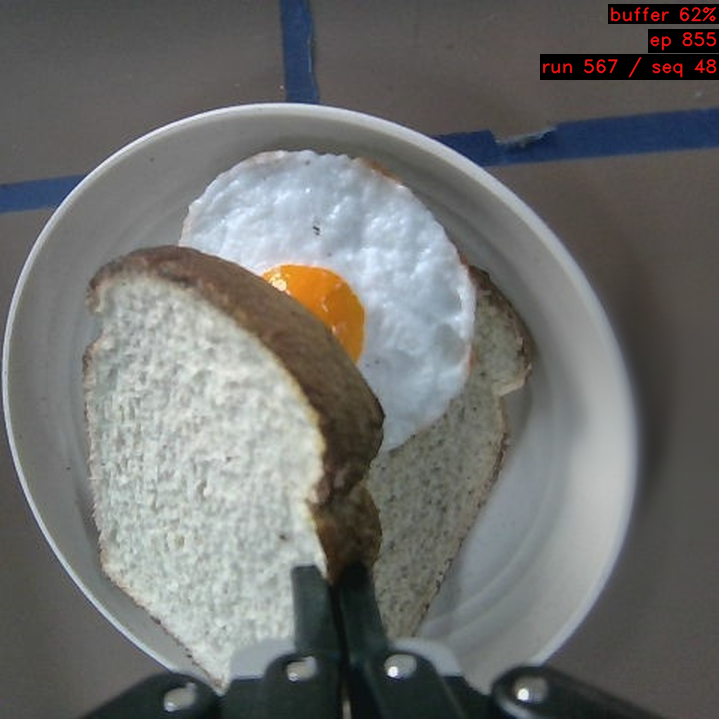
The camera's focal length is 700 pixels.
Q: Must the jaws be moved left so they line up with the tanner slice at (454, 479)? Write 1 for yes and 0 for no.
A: 0
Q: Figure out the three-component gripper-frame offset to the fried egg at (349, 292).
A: 0.7 centimeters to the right / 7.2 centimeters up / 3.7 centimeters forward
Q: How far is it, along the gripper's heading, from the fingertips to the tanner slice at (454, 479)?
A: around 4.6 centimeters
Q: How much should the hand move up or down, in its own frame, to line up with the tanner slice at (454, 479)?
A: 1.8 centimeters up
